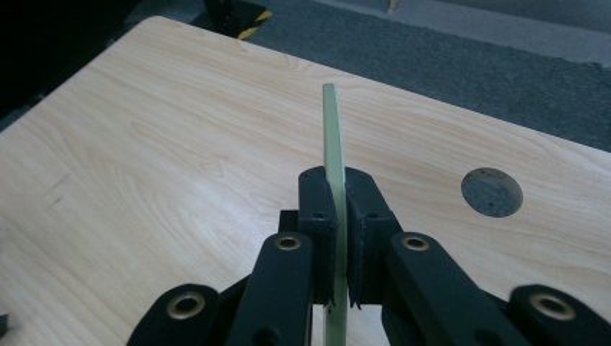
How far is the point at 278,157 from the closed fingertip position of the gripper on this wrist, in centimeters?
21.7

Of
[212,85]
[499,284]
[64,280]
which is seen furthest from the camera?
[212,85]

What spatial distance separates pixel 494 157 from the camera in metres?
0.29

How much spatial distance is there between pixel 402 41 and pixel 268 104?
109.7cm

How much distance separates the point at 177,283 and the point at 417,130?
10.60 inches

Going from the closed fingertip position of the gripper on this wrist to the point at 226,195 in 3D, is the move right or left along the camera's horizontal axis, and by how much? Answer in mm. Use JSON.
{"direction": "left", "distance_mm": 86}

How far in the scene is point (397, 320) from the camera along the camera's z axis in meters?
0.07

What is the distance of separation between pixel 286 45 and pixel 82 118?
3.579 feet

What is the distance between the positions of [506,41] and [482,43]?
8.8 cm

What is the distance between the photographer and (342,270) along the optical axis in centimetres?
8.6

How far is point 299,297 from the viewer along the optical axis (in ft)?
0.18

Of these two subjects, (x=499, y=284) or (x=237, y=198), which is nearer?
(x=499, y=284)

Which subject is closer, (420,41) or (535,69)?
(535,69)

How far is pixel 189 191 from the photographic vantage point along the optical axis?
31.9cm

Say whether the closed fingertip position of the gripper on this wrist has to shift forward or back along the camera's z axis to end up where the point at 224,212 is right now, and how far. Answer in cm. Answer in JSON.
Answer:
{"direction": "forward", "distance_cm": 18.8}

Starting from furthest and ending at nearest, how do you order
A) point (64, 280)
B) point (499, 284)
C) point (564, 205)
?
point (64, 280)
point (564, 205)
point (499, 284)

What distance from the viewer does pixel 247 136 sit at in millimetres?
347

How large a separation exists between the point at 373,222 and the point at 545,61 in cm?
139.9

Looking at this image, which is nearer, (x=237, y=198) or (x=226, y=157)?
(x=237, y=198)

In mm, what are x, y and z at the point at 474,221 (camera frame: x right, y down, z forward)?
(144, 41, 264)

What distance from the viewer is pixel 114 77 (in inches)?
17.10

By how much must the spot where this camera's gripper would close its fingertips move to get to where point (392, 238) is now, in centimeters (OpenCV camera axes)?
(1.1, 0.9, -4.0)

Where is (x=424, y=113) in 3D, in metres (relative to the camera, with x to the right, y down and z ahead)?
(0.126, -0.063, 0.331)

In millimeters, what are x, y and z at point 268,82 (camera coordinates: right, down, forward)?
(-45, -111, 386)

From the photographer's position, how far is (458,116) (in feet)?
1.06

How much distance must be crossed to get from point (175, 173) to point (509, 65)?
124.6 cm

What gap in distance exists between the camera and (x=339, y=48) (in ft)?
4.25
